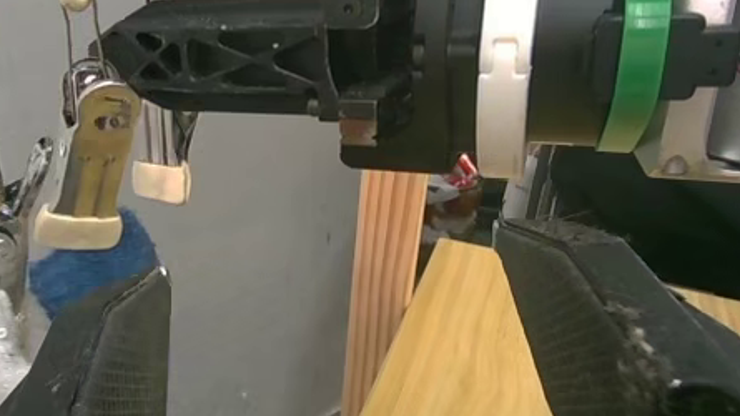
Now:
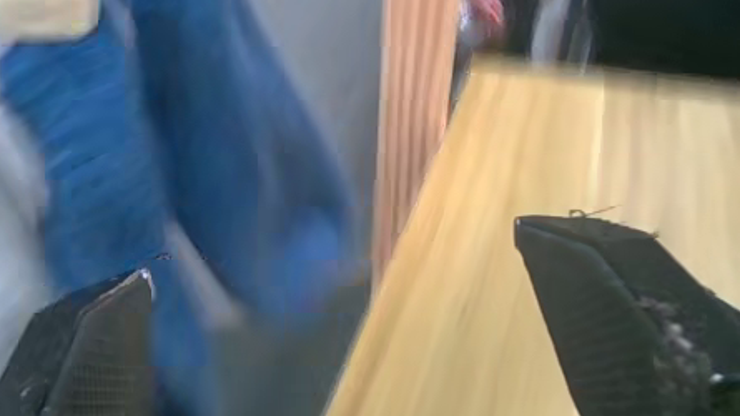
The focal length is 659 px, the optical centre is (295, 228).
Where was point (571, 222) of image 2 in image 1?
on the gripper
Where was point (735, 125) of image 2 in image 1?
hidden
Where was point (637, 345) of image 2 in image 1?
on the gripper
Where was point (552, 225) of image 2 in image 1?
on the gripper
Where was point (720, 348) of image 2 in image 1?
on the gripper
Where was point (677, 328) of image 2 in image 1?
on the gripper
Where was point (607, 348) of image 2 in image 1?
on the gripper
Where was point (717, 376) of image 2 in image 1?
on the gripper
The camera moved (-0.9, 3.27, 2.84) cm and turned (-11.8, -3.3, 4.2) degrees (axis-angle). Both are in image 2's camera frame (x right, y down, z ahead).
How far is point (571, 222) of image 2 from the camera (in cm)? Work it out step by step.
Same point in image 1: it moves with the camera, so can't triangulate
Depth by eye ≈ 9.7 cm
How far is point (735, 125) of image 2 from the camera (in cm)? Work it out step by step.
Same point in image 1: hidden, so can't triangulate
Depth by eye ≈ 45.3 cm
